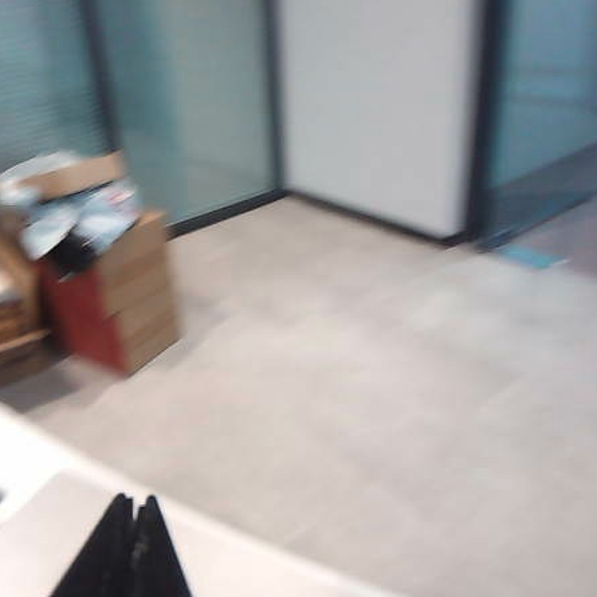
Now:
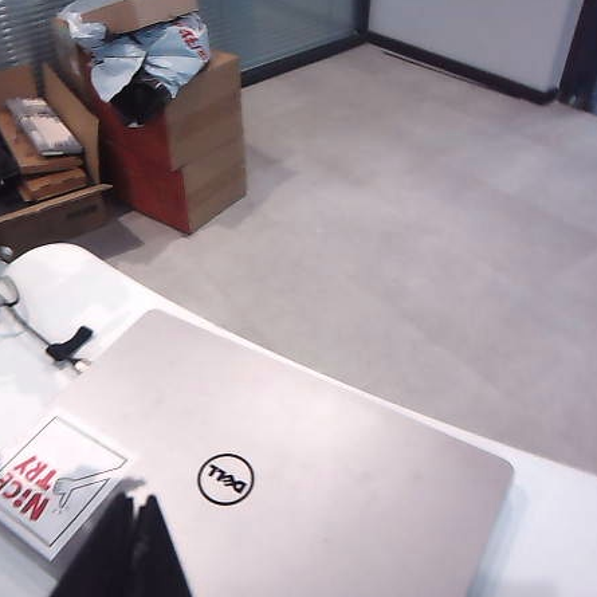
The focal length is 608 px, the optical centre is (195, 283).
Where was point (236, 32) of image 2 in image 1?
[169, 189]
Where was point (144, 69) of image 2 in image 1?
[73, 229]
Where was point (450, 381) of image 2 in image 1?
[388, 522]
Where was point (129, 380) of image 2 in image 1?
[34, 549]
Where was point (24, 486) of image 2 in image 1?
out of view
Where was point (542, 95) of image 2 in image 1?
[444, 241]
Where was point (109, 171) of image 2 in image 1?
[46, 319]
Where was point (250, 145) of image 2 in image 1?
[184, 290]
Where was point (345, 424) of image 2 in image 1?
[249, 583]
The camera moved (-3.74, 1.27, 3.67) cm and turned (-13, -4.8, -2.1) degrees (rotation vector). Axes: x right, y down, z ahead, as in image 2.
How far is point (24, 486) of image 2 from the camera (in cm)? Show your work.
In image 1: out of view, so can't triangulate
Depth: about 44.4 cm
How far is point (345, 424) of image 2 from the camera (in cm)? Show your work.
In image 1: (249, 583)
Lens distortion: small
Without the rotation = (249, 583) rotated by (13, 4.8, 2.1) degrees = (287, 431)
Disparity in x = 287 - 345 = -58 px
Pixels from centre = 287 - 195 = 92 px
Depth = (focal length * move right - pixels from centre * move ahead) / disparity = (608 * (-3.74) - 92 * 3.67) / (-58) = (-2273.92 - 337.64) / (-58) = -2611.56 / (-58) = 45.0 cm
